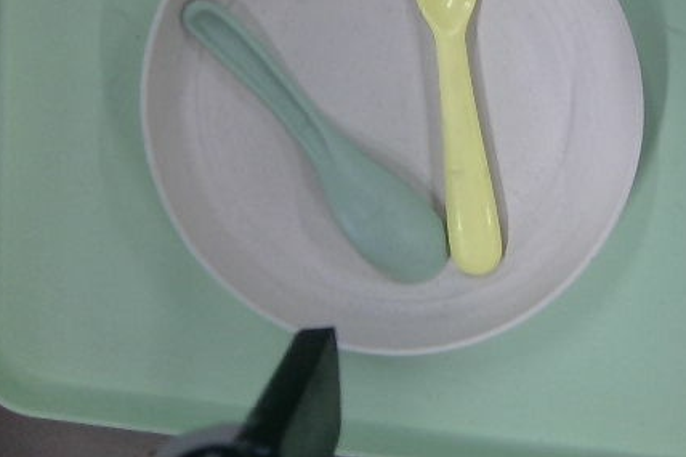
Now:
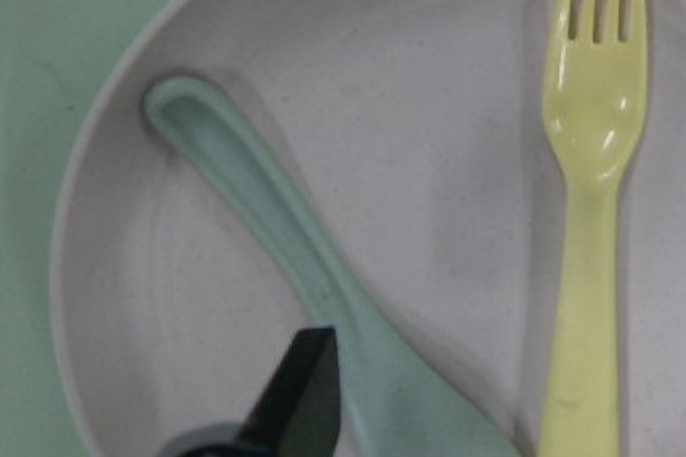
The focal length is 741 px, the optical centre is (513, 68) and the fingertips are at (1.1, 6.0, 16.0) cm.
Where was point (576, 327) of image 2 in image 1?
[454, 123]
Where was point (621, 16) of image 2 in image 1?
out of view
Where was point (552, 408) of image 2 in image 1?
[449, 177]
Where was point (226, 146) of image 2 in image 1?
[233, 42]
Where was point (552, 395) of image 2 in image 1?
[447, 169]
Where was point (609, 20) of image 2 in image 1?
out of view
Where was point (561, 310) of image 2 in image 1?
[444, 115]
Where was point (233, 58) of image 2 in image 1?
out of view
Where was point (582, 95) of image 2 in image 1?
out of view
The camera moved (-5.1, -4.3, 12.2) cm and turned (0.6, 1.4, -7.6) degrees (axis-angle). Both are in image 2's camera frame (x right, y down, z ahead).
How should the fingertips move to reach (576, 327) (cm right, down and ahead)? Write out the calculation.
In image 1: (454, 123)
Lens distortion: small
Without the rotation = (454, 123) rotated by (-0.6, -1.4, 7.6) degrees = (428, 121)
Parallax in y = 121 - 327 = -206 px
Pixels from centre = 121 - 68 = 53 px
Depth = (focal length · move down - pixels from centre · move ahead) / parallax = (741 · (-4.3) - 53 · 12.2) / (-206) = (-3186.3 - 646.6) / (-206) = -3832.9 / (-206) = 18.6 cm
Right of the camera = (x - centre x) · depth / focal length = (576 - 513) · 18.6 / 741 = 1.6 cm
Down from the camera = (y - centre y) · depth / focal length = (327 - 68) · 18.6 / 741 = 6.5 cm
Offset = (right, down, depth) - fingertips = (1.6, 6.5, 18.6) - (1.1, 6.0, 16.0) = (0.5, 0.5, 2.6) cm
If I closed now, would that point be between the fingertips? no
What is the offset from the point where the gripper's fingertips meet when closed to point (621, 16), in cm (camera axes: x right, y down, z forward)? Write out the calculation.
In image 1: out of view, so can't triangulate
Depth by eye ≈ 17.9 cm
Right of the camera = (x - centre x) · depth / focal length = (621 - 513) · 17.9 / 741 = 2.6 cm
Down from the camera = (y - centre y) · depth / focal length = (16 - 68) · 17.9 / 741 = -1.3 cm
Offset = (right, down, depth) - fingertips = (2.6, -1.3, 17.9) - (1.1, 6.0, 16.0) = (1.5, -7.3, 1.9) cm
If I closed now, would that point be between the fingertips? no
